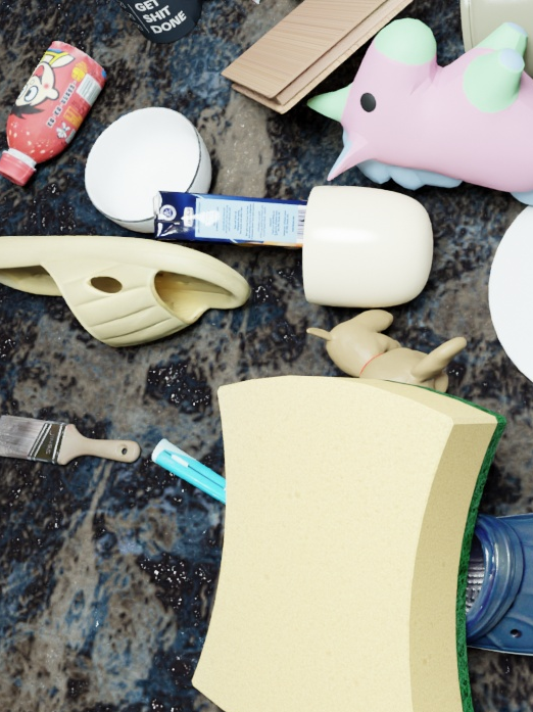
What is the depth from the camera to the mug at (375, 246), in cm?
77.7
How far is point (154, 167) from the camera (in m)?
0.826
